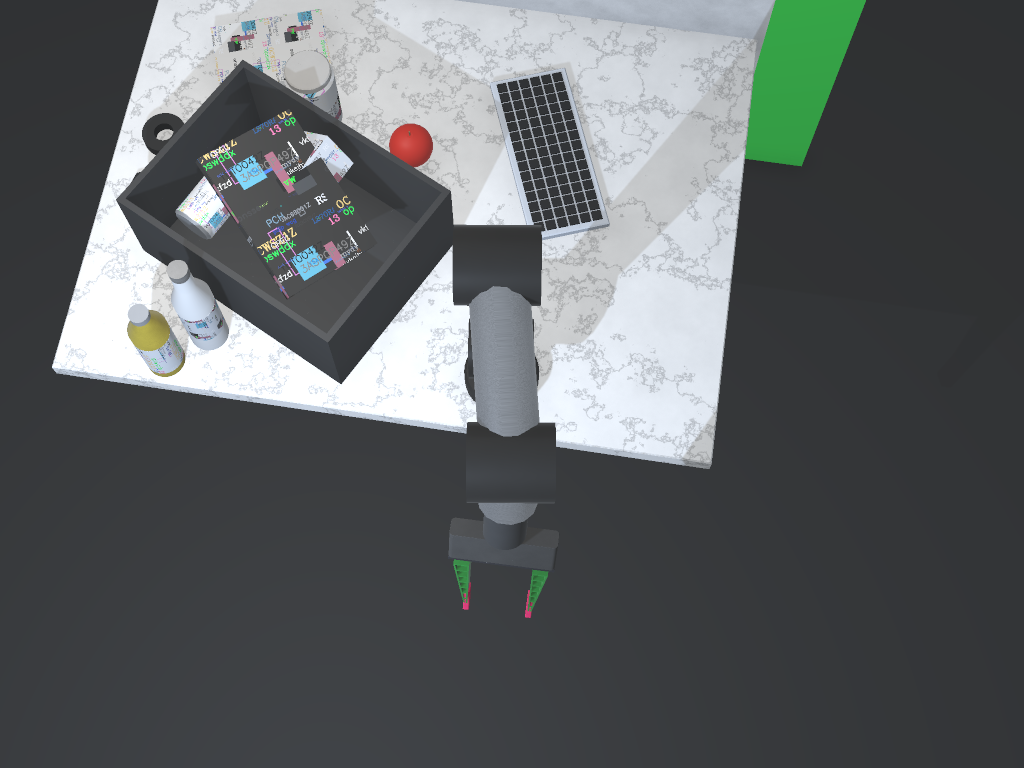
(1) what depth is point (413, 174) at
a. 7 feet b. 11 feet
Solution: a
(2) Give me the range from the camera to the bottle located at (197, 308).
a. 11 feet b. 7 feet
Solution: b
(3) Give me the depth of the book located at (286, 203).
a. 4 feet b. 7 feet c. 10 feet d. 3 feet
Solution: b
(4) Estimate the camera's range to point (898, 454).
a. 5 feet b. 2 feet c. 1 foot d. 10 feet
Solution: d
